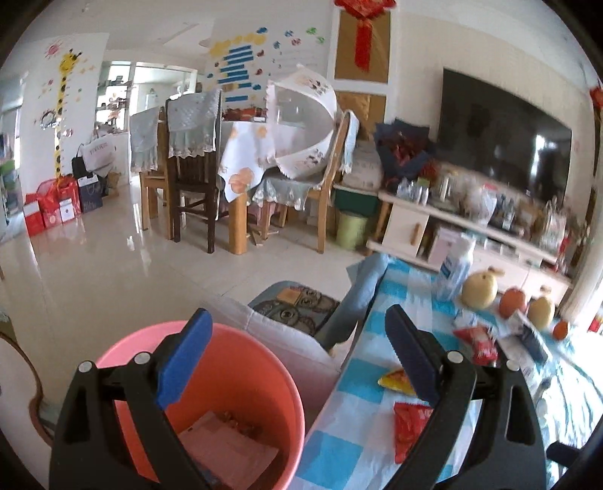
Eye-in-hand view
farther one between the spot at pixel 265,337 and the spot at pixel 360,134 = spot at pixel 360,134
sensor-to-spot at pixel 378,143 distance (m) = 1.3
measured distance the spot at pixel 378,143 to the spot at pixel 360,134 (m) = 0.3
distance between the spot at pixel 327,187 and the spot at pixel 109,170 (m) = 2.8
